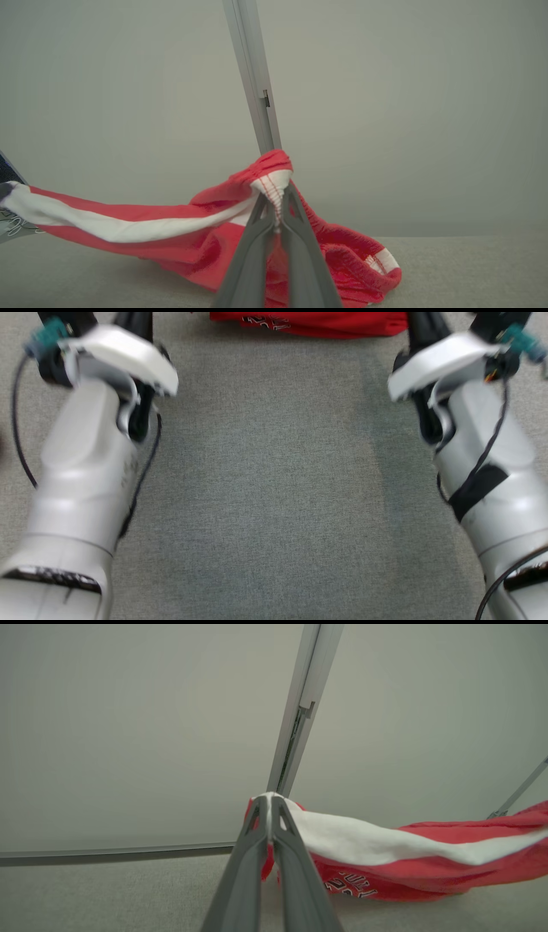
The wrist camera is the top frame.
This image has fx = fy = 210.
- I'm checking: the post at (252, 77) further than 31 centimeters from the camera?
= Yes
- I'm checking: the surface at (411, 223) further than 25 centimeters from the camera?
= Yes
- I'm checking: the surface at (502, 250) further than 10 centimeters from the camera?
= Yes
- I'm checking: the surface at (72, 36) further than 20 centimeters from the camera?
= Yes
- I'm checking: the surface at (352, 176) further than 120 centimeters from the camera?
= No
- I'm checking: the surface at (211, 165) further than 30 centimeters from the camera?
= Yes
